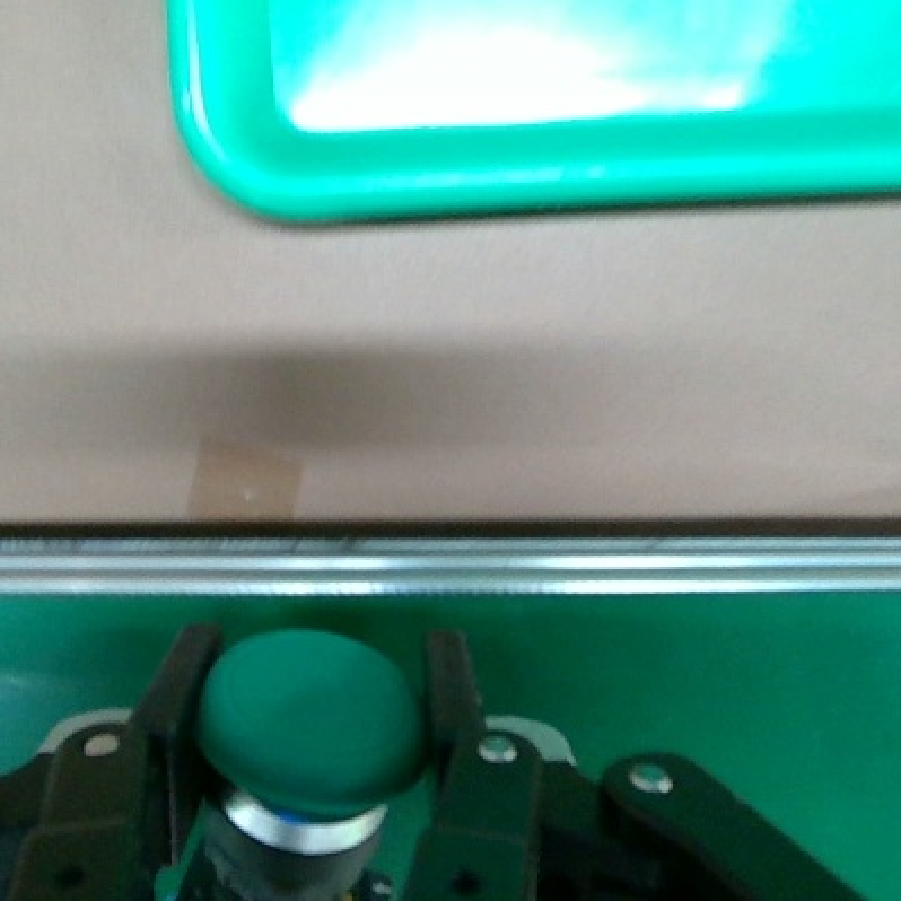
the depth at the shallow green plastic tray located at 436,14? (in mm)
224
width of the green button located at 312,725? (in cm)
3.3
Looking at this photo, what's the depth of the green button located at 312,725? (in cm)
12.8
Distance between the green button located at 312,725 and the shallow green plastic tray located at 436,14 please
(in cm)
17.3
